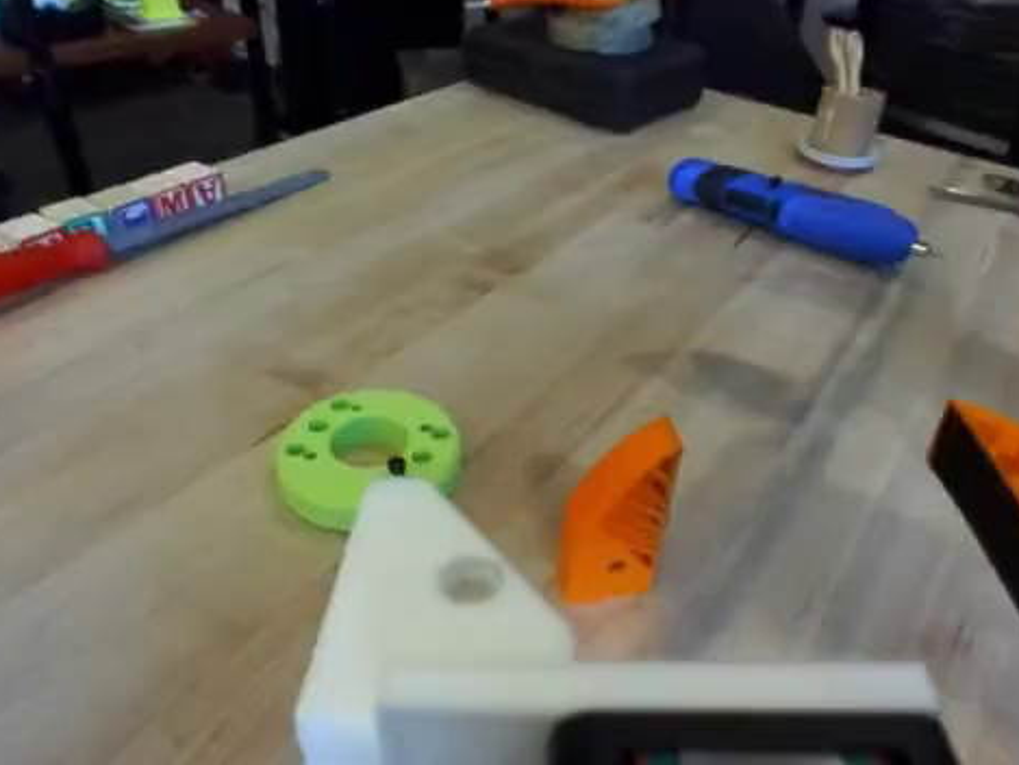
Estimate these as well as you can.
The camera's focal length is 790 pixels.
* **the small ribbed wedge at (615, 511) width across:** 1.7 in
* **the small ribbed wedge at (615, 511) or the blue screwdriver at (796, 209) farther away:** the blue screwdriver
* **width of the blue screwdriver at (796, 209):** 1.7 in
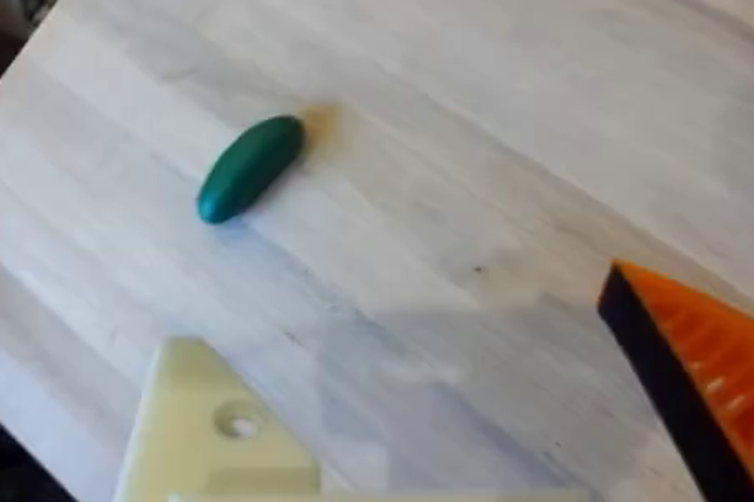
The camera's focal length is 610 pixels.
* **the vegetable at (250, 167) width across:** 1.5 in
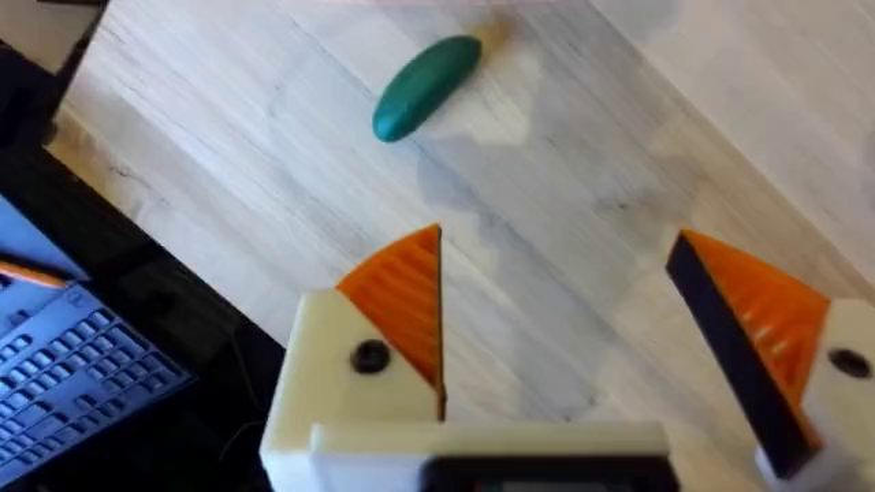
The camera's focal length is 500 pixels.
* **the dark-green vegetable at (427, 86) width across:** 1.4 in
